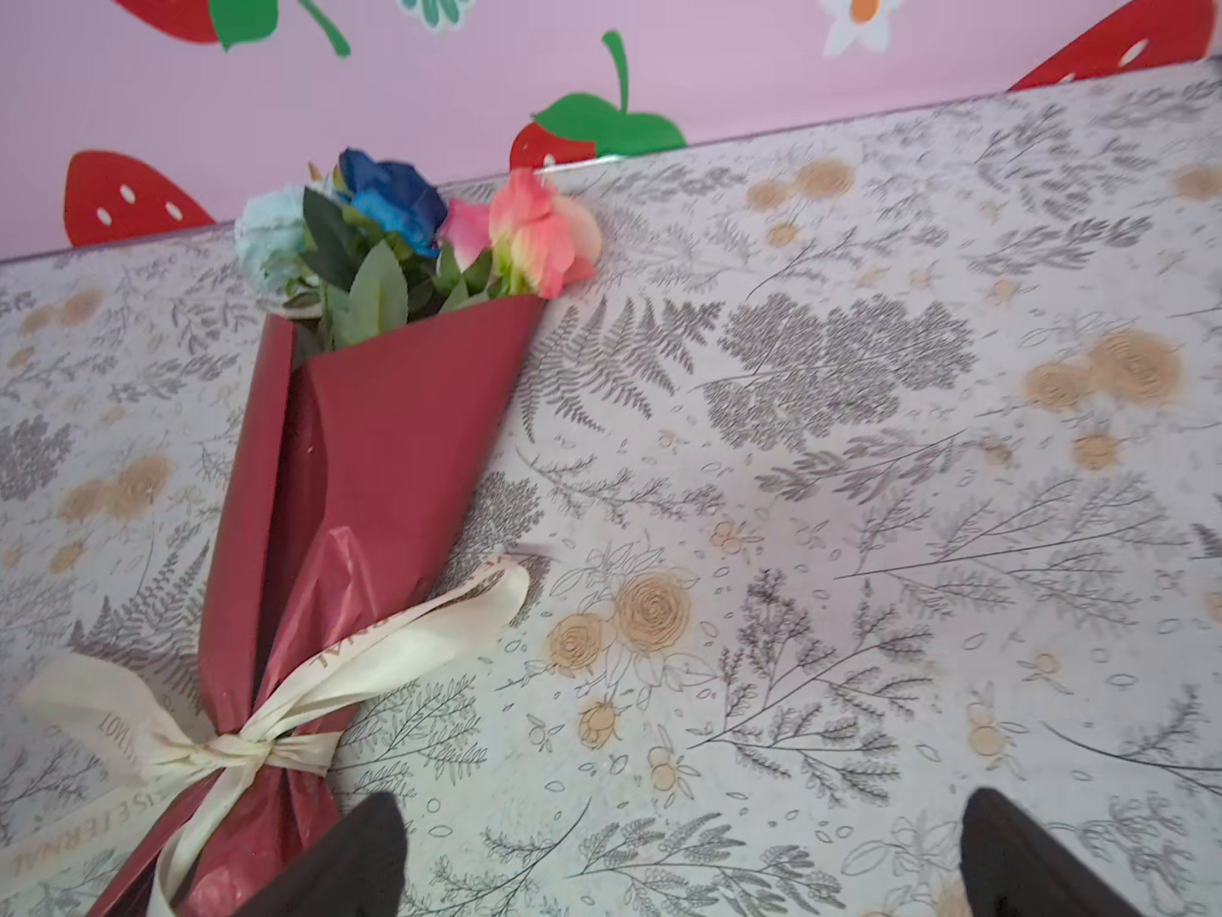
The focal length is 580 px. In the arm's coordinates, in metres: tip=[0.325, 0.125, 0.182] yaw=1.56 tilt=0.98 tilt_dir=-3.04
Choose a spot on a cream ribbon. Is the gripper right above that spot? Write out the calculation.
Cream ribbon: at (87, 695)
Spot straight below the gripper: (745, 832)
Gap right in the picture ≈ -0.350 m
Gap up in the picture ≈ 0.064 m
Picture right, in the arm's axes = (cos(yaw), sin(yaw)) = (cos(1.56), sin(1.56)) = (0.011, 1.000)
Picture up, in the arm's axes = (-sin(yaw), cos(yaw)) = (-1.000, 0.011)
Move = gap right · picture right + gap up · picture up = -0.350 · (0.011, 1.000) + 0.064 · (-1.000, 0.011) = (-0.068, -0.349) m
Target = tip + move = (0.325, 0.125) + (-0.068, -0.349) = (0.257, -0.224) m
Distance to move = √((-0.068)² + (-0.349)²) = 0.356 m
Lined up (within 0.02 m)? 0.356 ≥ 0.02, so no
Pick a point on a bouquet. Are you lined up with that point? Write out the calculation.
Bouquet: at (422, 283)
Spot straight below the gripper: (745, 832)
Gap right in the picture ≈ -0.192 m
Gap up in the picture ≈ 0.302 m
Picture right, in the arm's axes = (cos(yaw), sin(yaw)) = (cos(1.56), sin(1.56)) = (0.011, 1.000)
Picture up, in the arm's axes = (-sin(yaw), cos(yaw)) = (-1.000, 0.011)
Move = gap right · picture right + gap up · picture up = -0.192 · (0.011, 1.000) + 0.302 · (-1.000, 0.011) = (-0.304, -0.189) m
Target = tip + move = (0.325, 0.125) + (-0.304, -0.189) = (0.021, -0.064) m
Distance to move = √((-0.304)² + (-0.189)²) = 0.358 m
Lined up (within 0.02 m)? 0.358 ≥ 0.02, so no
